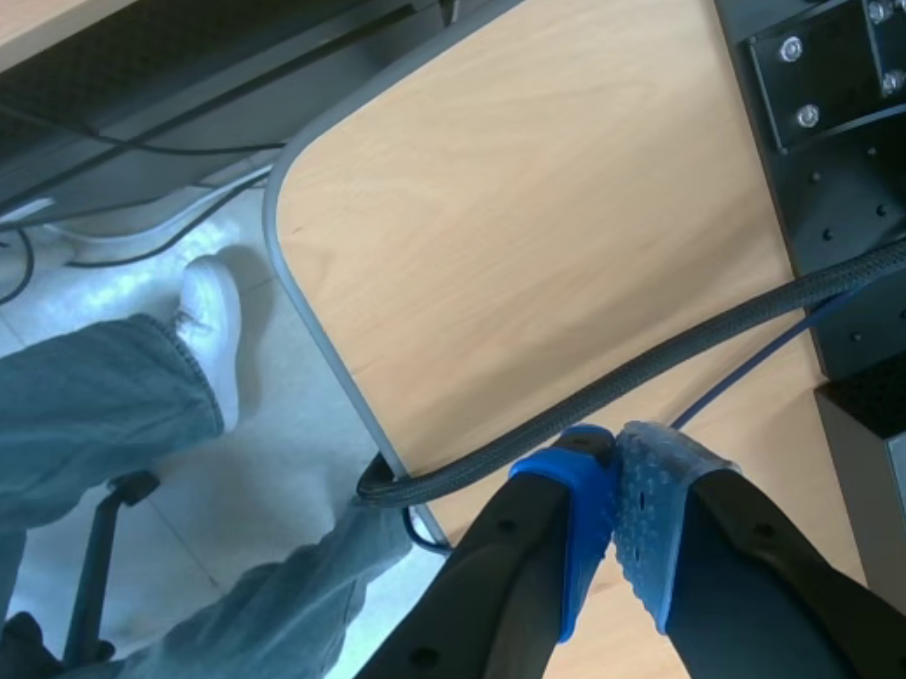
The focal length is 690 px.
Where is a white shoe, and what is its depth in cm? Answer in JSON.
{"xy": [206, 320], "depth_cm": 93.7}
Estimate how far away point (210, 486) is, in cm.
112.1
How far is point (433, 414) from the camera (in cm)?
37.7
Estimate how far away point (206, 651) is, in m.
0.715
